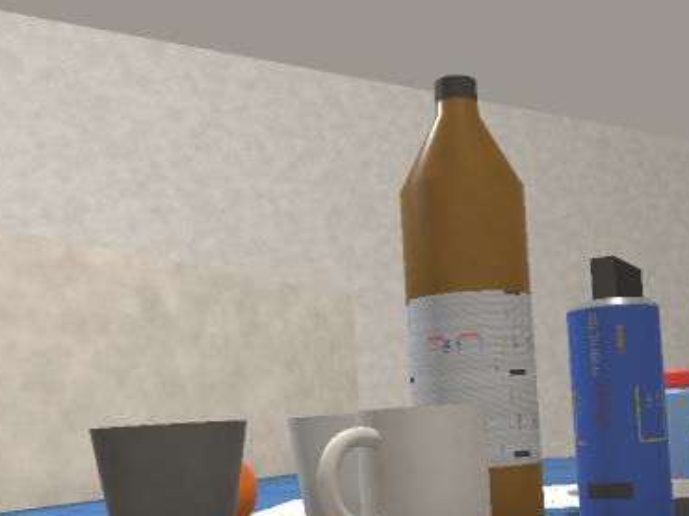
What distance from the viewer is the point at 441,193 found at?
580 mm

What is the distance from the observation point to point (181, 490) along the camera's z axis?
472 millimetres

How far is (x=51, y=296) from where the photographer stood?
1.13 metres

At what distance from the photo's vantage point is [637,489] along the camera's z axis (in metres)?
0.44

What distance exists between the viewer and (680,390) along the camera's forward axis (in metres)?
0.71

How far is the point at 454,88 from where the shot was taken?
61.9cm

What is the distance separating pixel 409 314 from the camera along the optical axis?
0.59 m

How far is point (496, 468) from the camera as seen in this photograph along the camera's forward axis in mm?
540

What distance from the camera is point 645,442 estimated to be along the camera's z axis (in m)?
0.45
